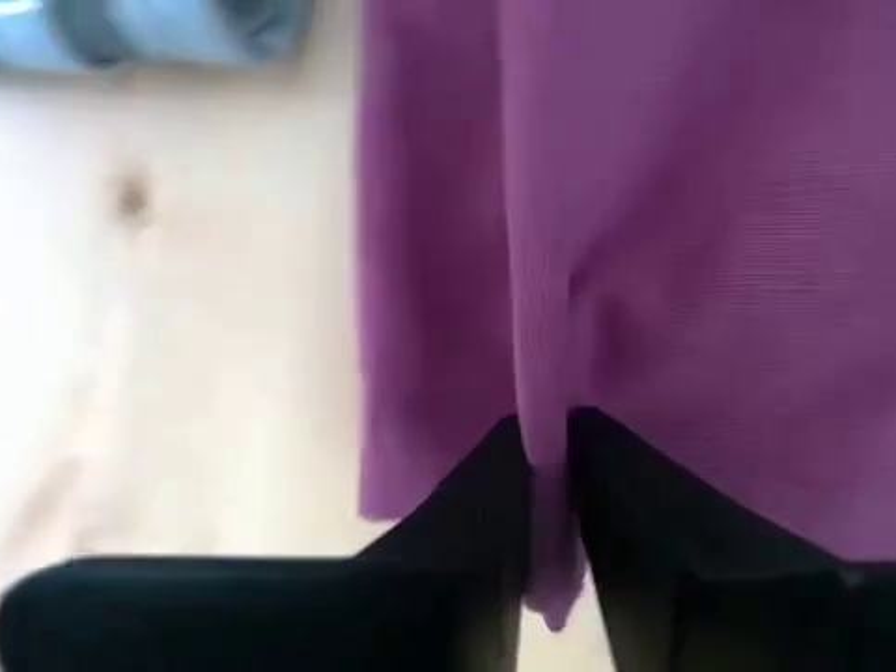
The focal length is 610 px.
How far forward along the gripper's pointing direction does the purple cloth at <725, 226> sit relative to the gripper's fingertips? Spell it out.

Three centimetres

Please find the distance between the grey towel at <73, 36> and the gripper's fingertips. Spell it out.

Thirteen centimetres

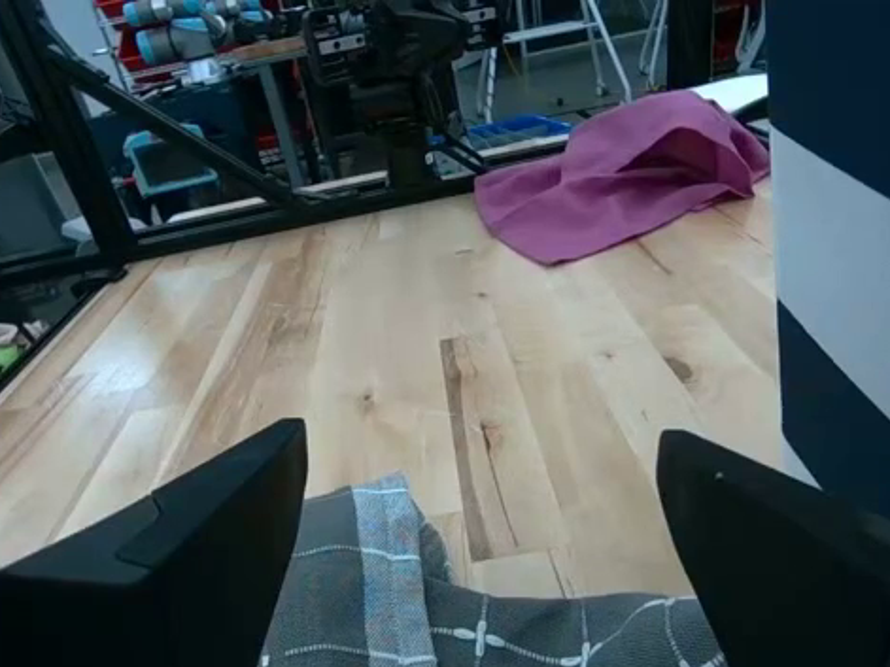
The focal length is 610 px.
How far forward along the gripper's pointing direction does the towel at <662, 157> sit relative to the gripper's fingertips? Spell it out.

Forty-one centimetres

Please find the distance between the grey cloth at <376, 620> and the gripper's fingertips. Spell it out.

Eleven centimetres

